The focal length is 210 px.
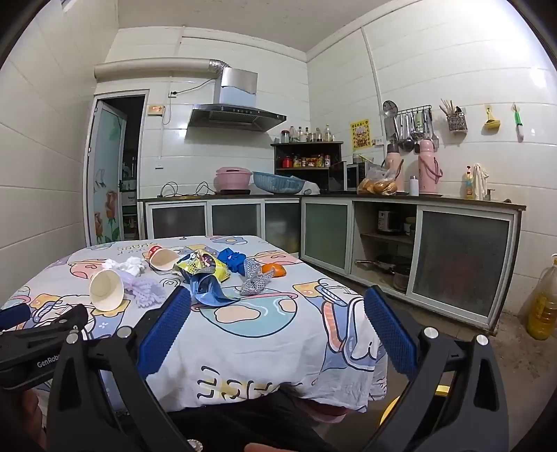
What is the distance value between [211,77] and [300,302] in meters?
2.586

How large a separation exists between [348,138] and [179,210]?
1850 millimetres

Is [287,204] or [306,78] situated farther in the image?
[306,78]

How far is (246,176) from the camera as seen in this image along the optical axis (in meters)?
2.031

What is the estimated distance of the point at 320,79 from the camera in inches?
92.57

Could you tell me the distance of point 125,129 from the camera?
2.080 meters

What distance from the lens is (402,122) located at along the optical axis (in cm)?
149.1

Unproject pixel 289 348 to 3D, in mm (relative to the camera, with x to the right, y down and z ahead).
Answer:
(15, 176, 272)

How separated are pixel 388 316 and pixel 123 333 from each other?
11.4cm

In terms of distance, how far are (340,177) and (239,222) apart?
929 mm

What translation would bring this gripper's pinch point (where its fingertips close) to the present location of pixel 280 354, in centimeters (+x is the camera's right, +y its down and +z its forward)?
(0.1, 14.3, 13.2)

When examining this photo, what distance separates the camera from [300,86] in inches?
99.58

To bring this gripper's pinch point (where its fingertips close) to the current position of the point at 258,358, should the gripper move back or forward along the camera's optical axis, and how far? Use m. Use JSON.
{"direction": "forward", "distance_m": 0.117}

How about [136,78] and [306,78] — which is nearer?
[136,78]

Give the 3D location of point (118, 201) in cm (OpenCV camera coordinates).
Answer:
(-203.1, -31.0, 215.3)

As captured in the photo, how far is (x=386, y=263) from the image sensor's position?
1530mm

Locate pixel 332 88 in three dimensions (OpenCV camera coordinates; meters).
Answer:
(0.666, -1.706, 2.197)

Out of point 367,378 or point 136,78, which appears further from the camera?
point 136,78

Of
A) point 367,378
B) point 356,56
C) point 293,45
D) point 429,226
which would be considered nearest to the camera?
point 367,378

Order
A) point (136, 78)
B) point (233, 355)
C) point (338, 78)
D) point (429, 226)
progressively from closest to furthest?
point (233, 355)
point (429, 226)
point (136, 78)
point (338, 78)

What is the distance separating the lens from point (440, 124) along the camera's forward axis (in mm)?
1194

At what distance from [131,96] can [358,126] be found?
2522mm

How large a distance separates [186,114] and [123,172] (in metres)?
1.296

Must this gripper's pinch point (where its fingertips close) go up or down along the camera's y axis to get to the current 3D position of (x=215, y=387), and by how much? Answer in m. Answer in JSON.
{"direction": "down", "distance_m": 0.169}

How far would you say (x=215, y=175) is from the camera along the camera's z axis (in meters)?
2.168

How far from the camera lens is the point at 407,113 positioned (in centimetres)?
143.1

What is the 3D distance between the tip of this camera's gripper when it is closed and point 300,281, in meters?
0.351
